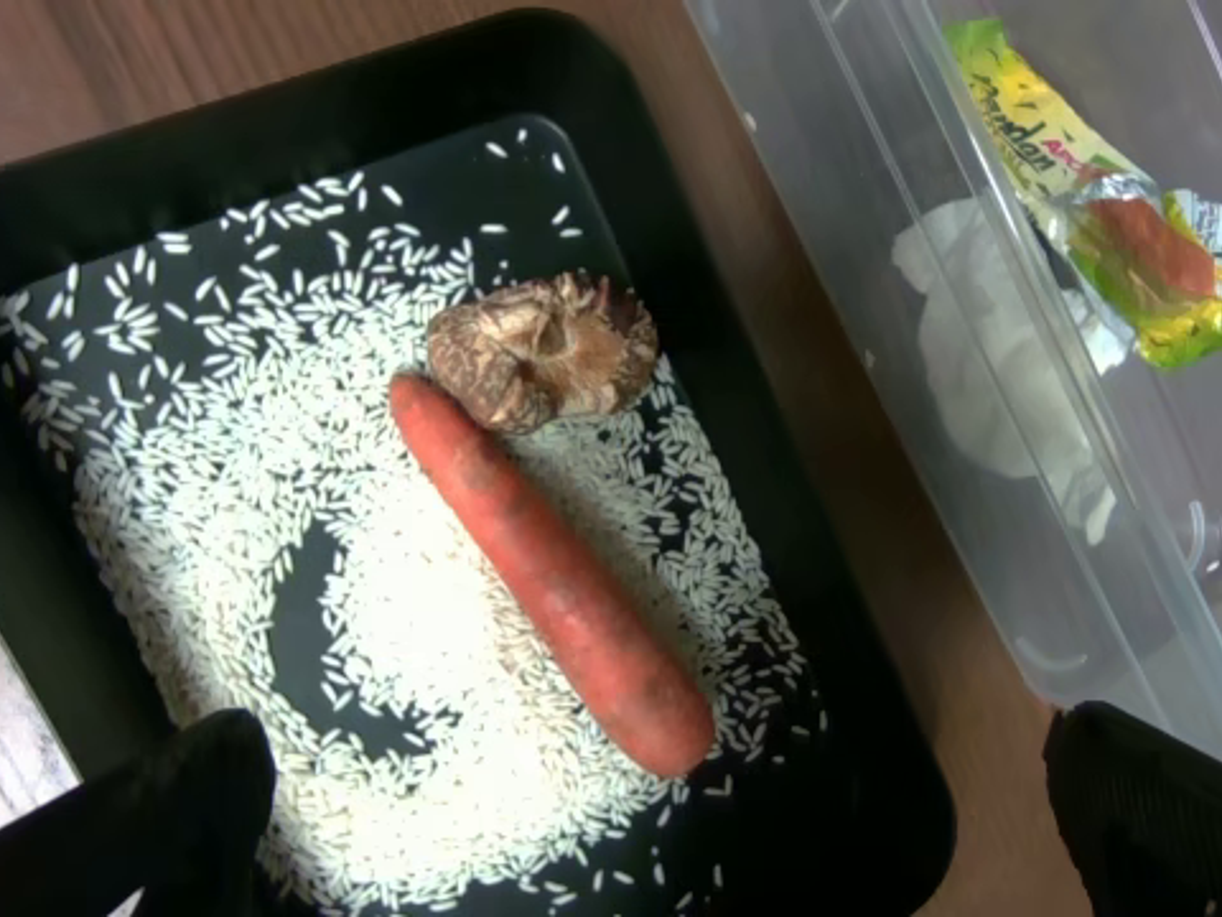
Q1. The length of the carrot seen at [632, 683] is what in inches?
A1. 5.3

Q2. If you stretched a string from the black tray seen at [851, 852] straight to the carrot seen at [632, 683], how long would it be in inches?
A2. 4.0

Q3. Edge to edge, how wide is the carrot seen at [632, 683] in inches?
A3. 0.9

